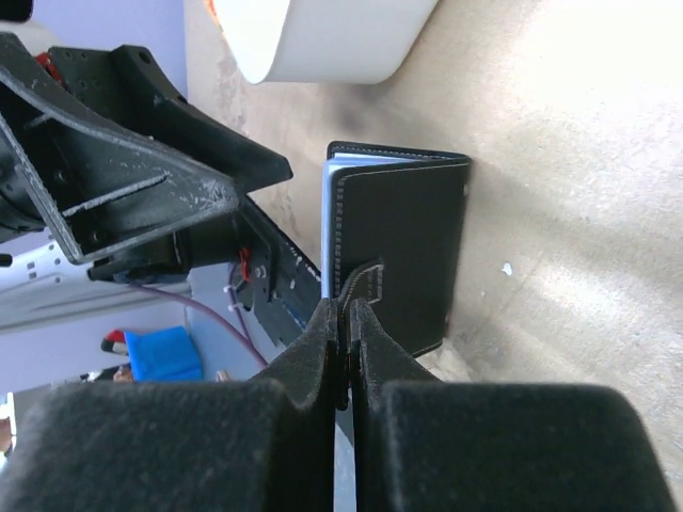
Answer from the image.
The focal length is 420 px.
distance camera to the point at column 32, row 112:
18 centimetres
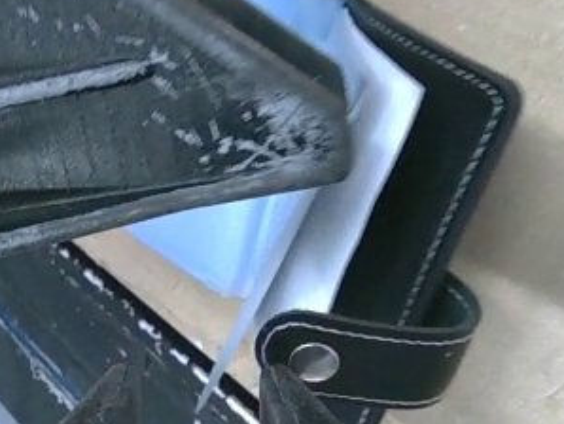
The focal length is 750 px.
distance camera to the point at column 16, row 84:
11 centimetres
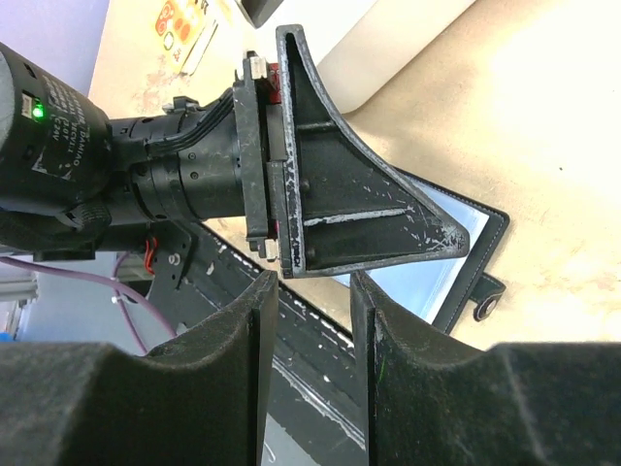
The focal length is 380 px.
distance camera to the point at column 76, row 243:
22 centimetres
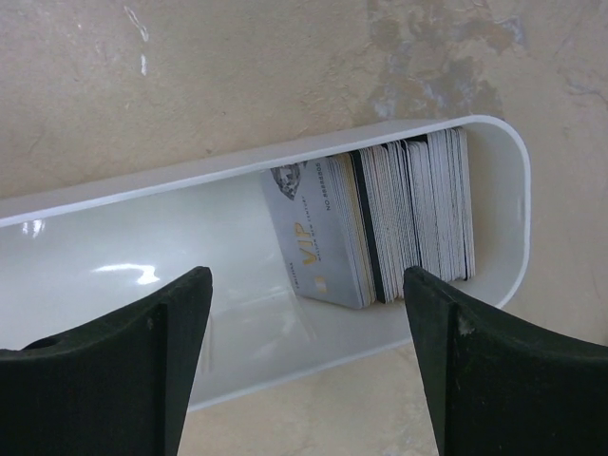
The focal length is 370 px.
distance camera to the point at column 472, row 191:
20 centimetres
